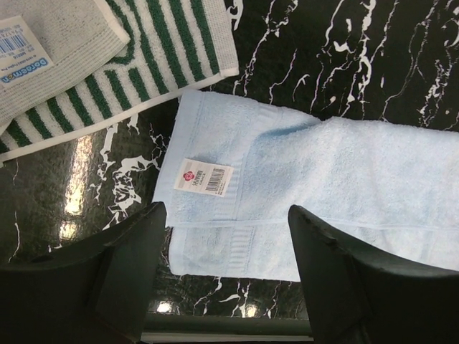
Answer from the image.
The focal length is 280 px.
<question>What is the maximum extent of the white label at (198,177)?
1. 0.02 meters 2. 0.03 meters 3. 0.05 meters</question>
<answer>3</answer>
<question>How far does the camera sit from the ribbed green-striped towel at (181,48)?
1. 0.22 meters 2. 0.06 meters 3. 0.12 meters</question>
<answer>1</answer>
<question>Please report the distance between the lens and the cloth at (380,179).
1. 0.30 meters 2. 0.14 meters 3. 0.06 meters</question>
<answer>1</answer>
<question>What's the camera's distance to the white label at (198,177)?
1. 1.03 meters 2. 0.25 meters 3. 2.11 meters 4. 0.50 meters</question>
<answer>2</answer>
